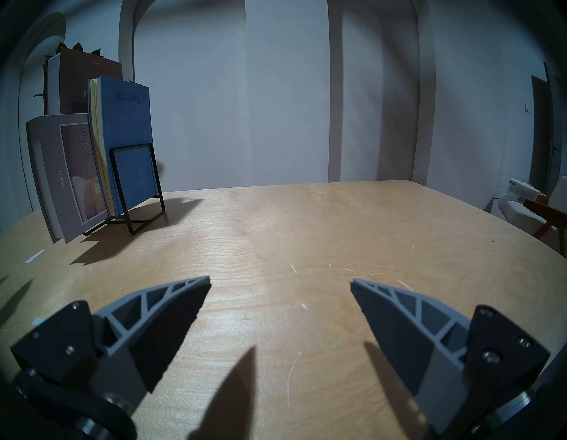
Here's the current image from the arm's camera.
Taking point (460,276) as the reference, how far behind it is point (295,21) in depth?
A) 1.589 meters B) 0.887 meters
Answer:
B)
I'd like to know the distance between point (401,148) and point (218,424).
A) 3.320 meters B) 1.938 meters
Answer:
B)
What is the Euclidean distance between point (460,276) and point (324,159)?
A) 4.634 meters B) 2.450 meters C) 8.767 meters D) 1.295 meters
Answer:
D)
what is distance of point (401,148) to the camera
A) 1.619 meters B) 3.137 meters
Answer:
A)
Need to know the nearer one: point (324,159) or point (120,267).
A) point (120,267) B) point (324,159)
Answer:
A)
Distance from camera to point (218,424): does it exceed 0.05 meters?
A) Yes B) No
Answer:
A)
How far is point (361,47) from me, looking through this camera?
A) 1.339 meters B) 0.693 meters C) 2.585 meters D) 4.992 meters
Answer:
A)
